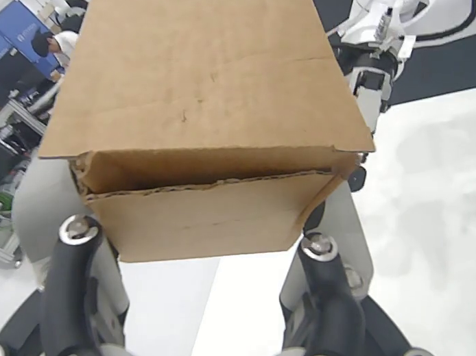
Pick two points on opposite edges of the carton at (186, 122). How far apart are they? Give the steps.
True span: about 8.5 cm
Edges: (46, 128), (364, 116)
Span in pixels = sqrt((364 - 46)^2 + (128 - 116)^2) = 318 px
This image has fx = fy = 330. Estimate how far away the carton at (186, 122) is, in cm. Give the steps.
Distance from the camera = focal length * true span / span in pixels = 330 * 8.5 / 318 = 8.8 cm
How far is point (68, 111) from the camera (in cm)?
8.9
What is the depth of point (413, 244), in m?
0.50
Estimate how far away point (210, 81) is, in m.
0.10
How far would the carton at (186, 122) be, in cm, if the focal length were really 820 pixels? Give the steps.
Distance from the camera = focal length * true span / span in pixels = 820 * 8.5 / 318 = 21.9 cm
